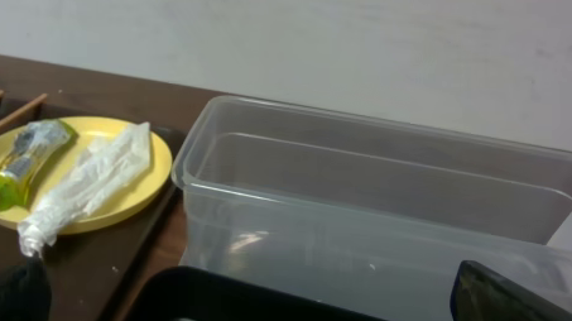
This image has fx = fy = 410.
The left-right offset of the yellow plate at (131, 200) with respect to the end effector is 0.105 meters to the left.
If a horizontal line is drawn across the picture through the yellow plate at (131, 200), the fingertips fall below it.
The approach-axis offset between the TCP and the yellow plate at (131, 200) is 0.247 meters.
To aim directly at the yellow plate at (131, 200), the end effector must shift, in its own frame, down.
